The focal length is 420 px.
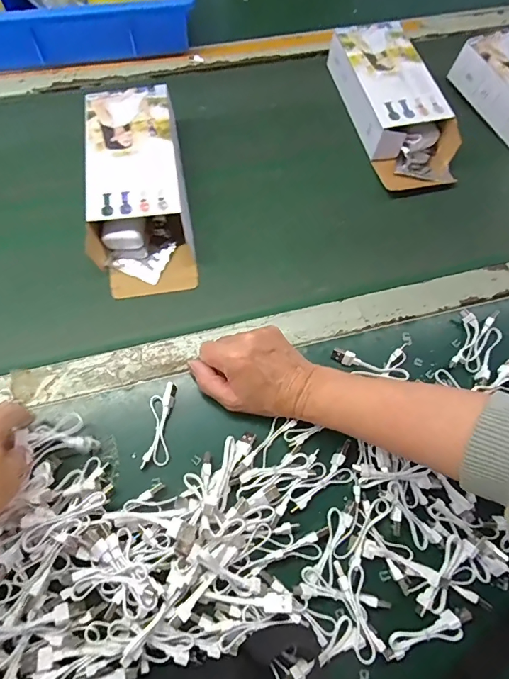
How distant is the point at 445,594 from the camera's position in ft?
1.136

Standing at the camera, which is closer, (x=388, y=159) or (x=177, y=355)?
(x=177, y=355)

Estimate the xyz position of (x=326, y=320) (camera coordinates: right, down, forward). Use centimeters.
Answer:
(7.7, -2.1, 45.0)

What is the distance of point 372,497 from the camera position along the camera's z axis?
0.374 meters

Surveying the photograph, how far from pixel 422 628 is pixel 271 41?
29.42 inches

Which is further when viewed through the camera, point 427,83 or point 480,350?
point 427,83

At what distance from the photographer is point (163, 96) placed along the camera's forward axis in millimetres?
497

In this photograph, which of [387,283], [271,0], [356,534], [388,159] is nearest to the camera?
[356,534]

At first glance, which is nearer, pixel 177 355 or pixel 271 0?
pixel 177 355

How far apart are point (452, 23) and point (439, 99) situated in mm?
302

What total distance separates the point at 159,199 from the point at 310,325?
0.209 meters

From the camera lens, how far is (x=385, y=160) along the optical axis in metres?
0.542

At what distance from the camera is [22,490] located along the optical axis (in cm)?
35.2

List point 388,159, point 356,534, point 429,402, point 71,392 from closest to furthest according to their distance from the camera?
1. point 429,402
2. point 356,534
3. point 71,392
4. point 388,159

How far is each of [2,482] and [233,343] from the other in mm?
201

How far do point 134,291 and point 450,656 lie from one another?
0.438 meters

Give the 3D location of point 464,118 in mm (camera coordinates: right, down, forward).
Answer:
(297, -313, 594)

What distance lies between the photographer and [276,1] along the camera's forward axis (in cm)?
66.3

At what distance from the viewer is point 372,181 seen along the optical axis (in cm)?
53.2

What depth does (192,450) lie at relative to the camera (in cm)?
39.0

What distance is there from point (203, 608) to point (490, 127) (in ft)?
2.171

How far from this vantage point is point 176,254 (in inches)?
18.60

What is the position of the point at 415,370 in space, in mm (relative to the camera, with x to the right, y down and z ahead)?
(163, 31, 427)
